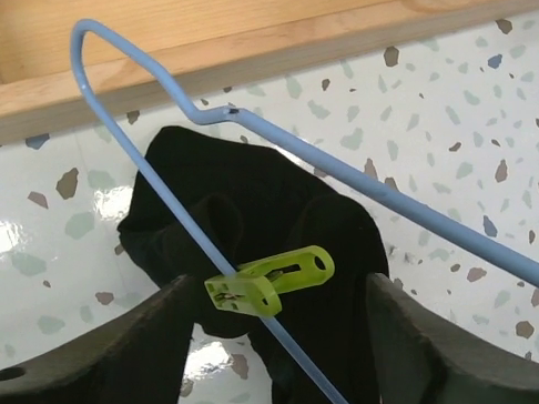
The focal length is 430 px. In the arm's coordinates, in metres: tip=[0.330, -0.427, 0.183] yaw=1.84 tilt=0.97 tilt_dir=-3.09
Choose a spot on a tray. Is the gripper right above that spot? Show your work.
Tray: pixel (229, 12)
Going straight down, the gripper lands at: (219, 266)
Offset right in the image: about 0.000 m
Offset up in the image: about 0.185 m
Image right, in the arm's axes = (cos(yaw), sin(yaw)) = (cos(1.84), sin(1.84)) = (-0.266, 0.964)
Image up, in the arm's axes = (-sin(yaw), cos(yaw)) = (-0.964, -0.266)
Move = offset right * image right + offset up * image up = 0.000 * (-0.266, 0.964) + 0.185 * (-0.964, -0.266) = (-0.178, -0.049) m
Goal = tip + move = (0.330, -0.427) + (-0.178, -0.049) = (0.152, -0.476) m
Length of the move = sqrt((-0.178)^2 + (-0.049)^2) = 0.185 m
Lined up (within 0.02 m)? 0.185 >= 0.02, so no
